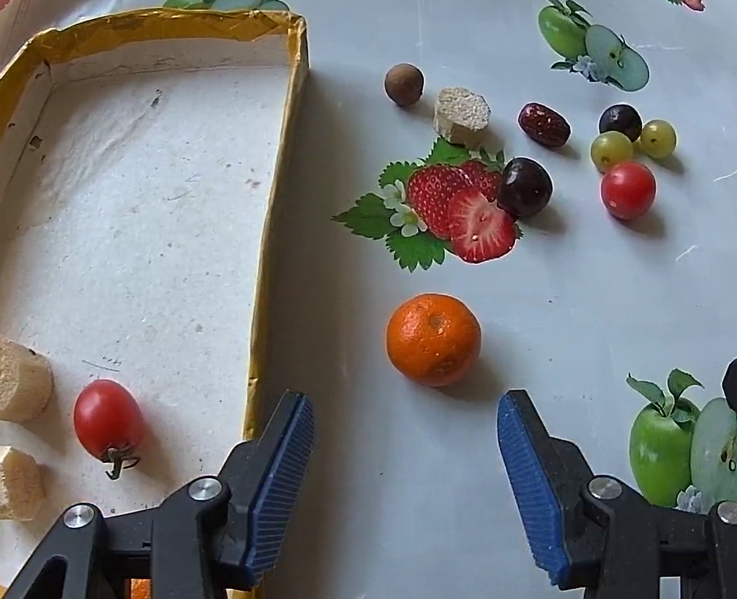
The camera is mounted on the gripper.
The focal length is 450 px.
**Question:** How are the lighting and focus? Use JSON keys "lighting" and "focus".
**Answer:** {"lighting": "soft, with gentle shadows", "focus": "mostly sharp"}

**Question:** If I'm looking through this camera, how far away is the red tomato at pixel <109, 417>? A rough figure will do. Write numbers in words.
**Answer:** One hundred forty-seven millimetres

**Question:** How far away from the viewer does the brown longan at pixel <404, 84> sit? A rough figure will do. Write numbers in words.
**Answer:** Two hundred fourteen millimetres

**Question:** Depth of the red date at pixel <543, 124> minus depth of the mandarin at pixel <433, 340>? A rough figure will do. Write numbers in words.
**Answer:** Fifty-four millimetres

**Question:** Checking: how far is point <655, 260> from my camera right now? A rough figure will do. Write numbers in words.
**Answer:** Two hundred two millimetres

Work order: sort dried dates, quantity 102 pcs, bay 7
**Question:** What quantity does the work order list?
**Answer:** 102 pcs

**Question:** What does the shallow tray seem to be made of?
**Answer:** It looks like cardboard with yellow tape along its rim.

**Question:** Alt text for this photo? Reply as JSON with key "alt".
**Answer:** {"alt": "A gripper with blue pads over a fruit-print tabletop, with small fruits and a white tray with a yellow rim"}

